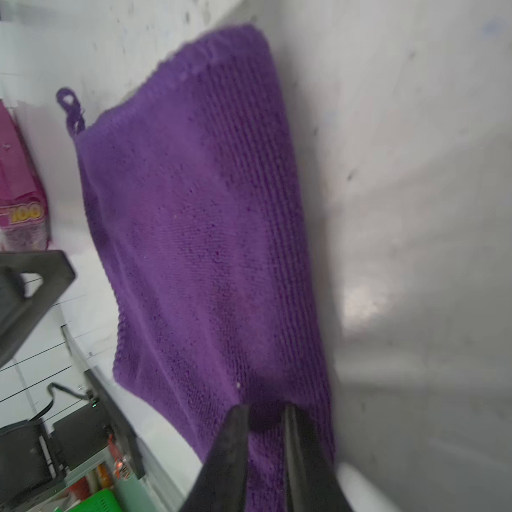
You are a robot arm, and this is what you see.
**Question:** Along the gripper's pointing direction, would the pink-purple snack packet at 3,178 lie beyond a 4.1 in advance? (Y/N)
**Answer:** Y

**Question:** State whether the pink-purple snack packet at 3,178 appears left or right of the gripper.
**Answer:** Left

